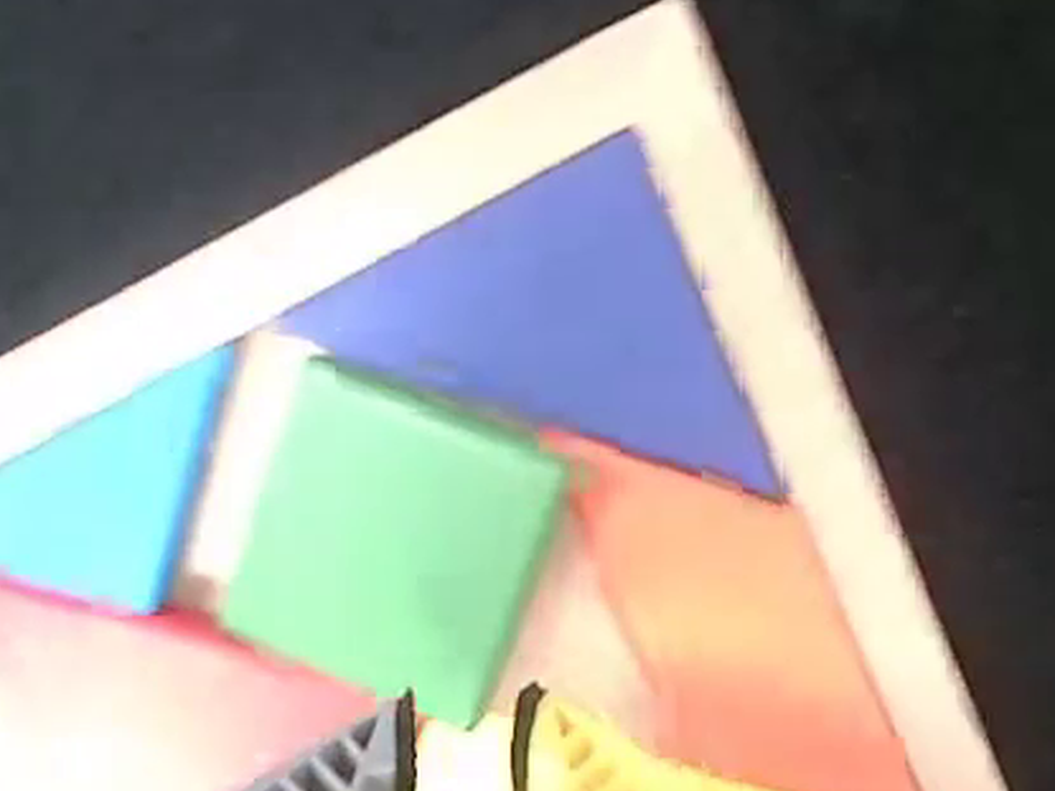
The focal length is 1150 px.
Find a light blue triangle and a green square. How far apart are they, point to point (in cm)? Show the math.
Light blue triangle: pixel (69, 499), depth ≈ 14.5 cm
Green square: pixel (400, 537), depth ≈ 14.1 cm
Difference across the image ≈ 4.2 cm
Depth difference = 14.5 - 14.1 = 0.4 cm
Distance = √(difference across the image² + depth difference²) = √(4.2² + 0.4²) = 4.2 cm
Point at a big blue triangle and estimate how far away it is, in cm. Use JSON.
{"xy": [524, 321], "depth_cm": 14.1}
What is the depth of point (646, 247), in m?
0.139
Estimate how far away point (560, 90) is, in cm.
13.3
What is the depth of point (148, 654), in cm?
15.0
